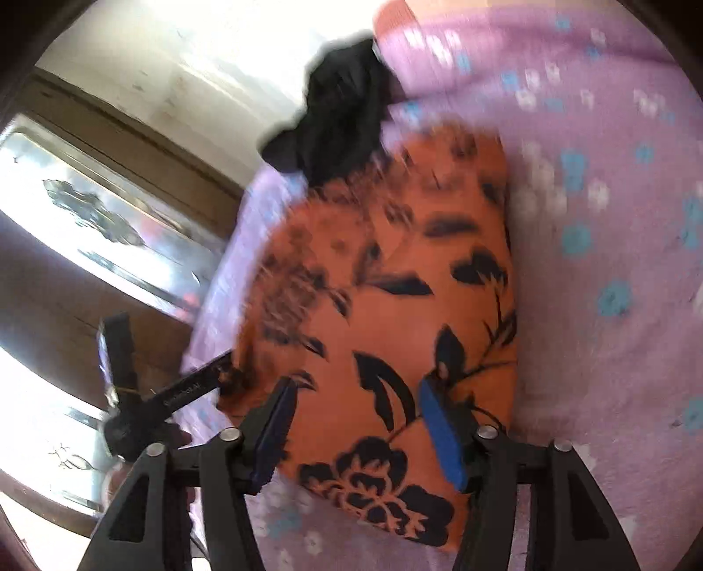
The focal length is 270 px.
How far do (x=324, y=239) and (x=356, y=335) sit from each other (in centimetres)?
10.3

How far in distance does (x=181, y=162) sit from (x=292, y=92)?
1.738 ft

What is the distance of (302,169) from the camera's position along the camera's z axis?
414 mm

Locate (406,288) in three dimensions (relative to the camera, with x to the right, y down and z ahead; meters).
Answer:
(0.025, -0.010, 0.132)

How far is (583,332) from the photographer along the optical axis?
0.103 m

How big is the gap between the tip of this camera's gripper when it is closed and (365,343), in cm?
2.1

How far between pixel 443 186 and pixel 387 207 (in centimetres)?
4.2

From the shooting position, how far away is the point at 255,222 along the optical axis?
526 mm

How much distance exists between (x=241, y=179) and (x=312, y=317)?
3.554ft

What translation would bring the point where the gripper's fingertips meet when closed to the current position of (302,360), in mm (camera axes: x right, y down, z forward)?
(-35, -4, 38)

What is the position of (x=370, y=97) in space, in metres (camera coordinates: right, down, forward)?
(0.022, -0.320, 0.318)

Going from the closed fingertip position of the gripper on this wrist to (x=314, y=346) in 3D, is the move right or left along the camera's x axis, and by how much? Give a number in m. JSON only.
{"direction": "left", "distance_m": 0.026}

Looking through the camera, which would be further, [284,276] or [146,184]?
[146,184]

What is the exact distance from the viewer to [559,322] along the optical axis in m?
0.115

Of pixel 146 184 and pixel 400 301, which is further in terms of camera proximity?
pixel 146 184

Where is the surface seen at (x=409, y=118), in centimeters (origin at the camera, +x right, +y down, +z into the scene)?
(7.0, -24.8, 28.4)

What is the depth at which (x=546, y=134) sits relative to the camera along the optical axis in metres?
0.154

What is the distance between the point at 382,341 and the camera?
0.132 m

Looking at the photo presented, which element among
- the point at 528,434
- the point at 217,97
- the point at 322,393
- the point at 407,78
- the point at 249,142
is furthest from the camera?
the point at 249,142

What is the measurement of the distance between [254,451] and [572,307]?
0.160 meters

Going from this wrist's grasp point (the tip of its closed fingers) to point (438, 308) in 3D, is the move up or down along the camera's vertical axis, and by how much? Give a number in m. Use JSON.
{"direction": "up", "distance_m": 0.037}

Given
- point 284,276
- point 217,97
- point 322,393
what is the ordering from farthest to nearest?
point 217,97 > point 284,276 > point 322,393

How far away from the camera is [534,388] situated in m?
0.112

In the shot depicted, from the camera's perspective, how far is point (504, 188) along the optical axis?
14.5 cm

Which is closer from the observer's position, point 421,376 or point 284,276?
point 421,376

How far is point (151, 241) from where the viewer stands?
0.741 meters

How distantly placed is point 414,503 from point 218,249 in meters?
1.067
